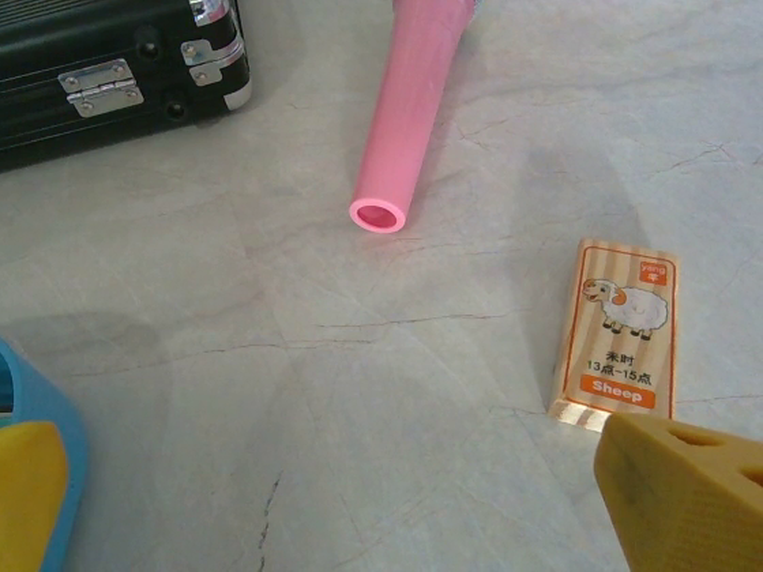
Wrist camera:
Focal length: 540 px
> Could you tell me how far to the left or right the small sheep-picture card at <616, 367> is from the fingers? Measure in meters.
right by 0.081
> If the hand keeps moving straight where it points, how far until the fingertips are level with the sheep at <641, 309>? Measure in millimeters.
66
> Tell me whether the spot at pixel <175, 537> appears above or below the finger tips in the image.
Below.
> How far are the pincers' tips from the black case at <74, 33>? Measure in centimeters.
21.3
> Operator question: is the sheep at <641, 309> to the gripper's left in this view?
No.
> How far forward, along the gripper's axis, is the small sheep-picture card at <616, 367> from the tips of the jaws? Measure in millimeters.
51
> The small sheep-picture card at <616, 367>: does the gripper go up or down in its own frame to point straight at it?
down
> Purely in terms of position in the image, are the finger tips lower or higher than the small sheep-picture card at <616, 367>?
Lower.
